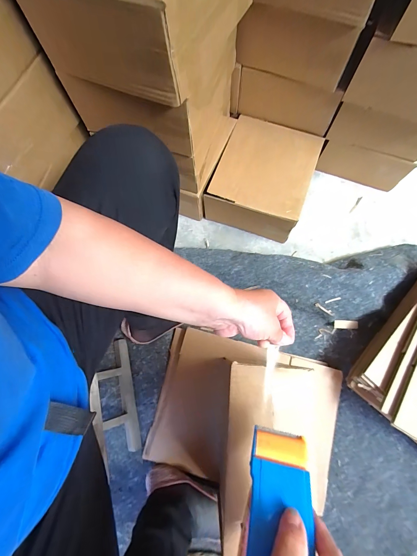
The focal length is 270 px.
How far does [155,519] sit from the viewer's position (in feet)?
1.504

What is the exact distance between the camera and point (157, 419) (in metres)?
0.612

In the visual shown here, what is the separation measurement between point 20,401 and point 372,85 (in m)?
0.741

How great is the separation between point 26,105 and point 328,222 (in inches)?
28.72

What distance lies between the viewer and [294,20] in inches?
18.75

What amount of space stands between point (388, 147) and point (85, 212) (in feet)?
2.398

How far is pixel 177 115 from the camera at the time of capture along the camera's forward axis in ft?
1.406

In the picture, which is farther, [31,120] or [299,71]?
[299,71]

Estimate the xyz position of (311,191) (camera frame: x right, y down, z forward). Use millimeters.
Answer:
(303, -256, 796)

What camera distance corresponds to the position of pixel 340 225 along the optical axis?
2.493 ft

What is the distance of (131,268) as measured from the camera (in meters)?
0.267

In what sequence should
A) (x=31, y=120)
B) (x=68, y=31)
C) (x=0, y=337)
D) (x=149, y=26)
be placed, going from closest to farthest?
1. (x=0, y=337)
2. (x=149, y=26)
3. (x=68, y=31)
4. (x=31, y=120)

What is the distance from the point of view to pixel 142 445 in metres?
0.602

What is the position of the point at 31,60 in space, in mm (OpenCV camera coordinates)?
(-272, -333, 413)

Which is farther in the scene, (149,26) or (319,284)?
(319,284)

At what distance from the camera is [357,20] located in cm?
44.3

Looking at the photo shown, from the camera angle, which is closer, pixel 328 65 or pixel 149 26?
pixel 149 26

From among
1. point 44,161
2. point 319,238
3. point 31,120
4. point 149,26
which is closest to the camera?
point 149,26

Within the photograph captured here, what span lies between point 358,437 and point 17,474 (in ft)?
2.180

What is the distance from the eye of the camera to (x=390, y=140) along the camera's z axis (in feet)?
2.090

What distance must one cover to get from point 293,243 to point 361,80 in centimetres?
36.4

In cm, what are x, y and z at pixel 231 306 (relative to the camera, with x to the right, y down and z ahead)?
(2.6, 3.2, 30.6)

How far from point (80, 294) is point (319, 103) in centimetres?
62.9
